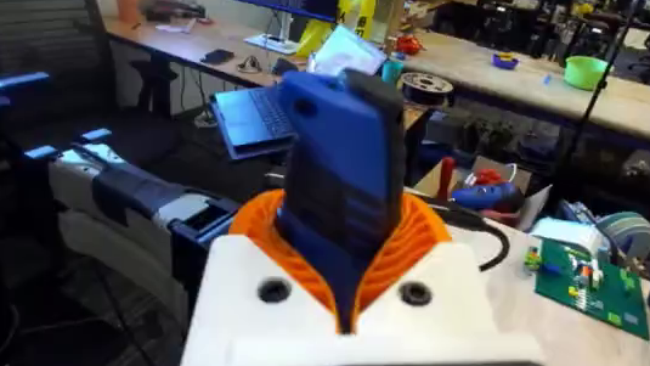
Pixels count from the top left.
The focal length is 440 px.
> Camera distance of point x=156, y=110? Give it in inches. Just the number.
89.2
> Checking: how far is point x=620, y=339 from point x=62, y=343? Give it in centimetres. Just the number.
154.9
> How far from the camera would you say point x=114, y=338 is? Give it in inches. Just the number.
59.5
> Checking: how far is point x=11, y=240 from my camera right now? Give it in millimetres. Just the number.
1850
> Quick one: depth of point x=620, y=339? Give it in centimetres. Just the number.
63.1
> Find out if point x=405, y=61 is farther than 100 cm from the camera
yes
